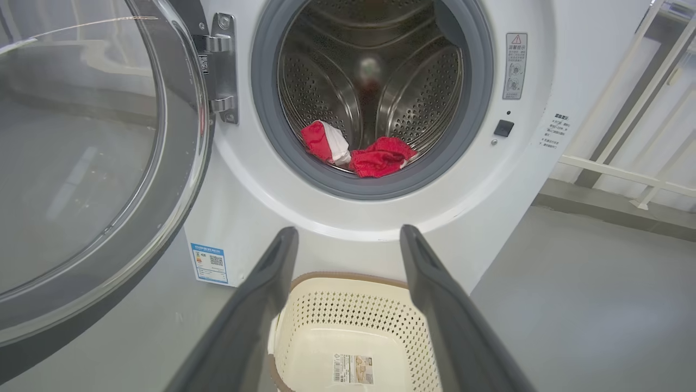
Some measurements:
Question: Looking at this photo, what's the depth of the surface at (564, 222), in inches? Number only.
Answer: 49.4

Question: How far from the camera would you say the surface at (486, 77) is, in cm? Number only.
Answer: 35.3

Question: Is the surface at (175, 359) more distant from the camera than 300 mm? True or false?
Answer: true

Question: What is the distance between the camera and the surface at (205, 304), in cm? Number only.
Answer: 58.7

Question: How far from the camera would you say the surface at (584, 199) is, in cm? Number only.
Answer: 136.1

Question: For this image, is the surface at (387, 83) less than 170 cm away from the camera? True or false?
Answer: true

